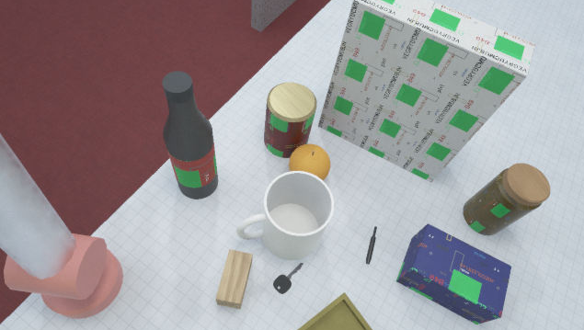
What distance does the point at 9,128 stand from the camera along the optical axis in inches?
61.79

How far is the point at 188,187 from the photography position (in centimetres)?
56.5

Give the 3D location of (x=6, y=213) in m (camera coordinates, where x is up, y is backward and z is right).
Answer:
(-0.038, -0.314, -0.222)

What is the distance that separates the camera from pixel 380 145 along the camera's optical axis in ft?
2.113

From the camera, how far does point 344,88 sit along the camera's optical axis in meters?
0.582

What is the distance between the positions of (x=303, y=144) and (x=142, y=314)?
1.057 ft

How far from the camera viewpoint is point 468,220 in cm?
61.2

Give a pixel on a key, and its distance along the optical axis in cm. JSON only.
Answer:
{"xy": [285, 280], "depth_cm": 55.0}

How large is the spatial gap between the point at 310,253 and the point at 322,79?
33.8cm

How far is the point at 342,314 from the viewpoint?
0.535 metres

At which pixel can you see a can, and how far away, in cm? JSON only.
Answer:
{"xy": [288, 118], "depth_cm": 55.4}

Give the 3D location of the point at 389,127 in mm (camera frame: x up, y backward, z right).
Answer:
(58, -599, 151)

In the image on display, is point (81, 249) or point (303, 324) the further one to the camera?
point (303, 324)

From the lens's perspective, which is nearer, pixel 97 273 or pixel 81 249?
pixel 81 249

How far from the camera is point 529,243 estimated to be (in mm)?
619

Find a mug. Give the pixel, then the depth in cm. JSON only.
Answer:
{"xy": [293, 213], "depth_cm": 59.8}

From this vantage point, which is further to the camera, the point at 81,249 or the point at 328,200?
the point at 328,200

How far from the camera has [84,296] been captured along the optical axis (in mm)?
437

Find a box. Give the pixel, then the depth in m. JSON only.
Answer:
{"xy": [417, 77], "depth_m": 0.500}

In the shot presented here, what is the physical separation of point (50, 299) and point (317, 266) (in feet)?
1.101

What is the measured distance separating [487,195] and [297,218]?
0.278m
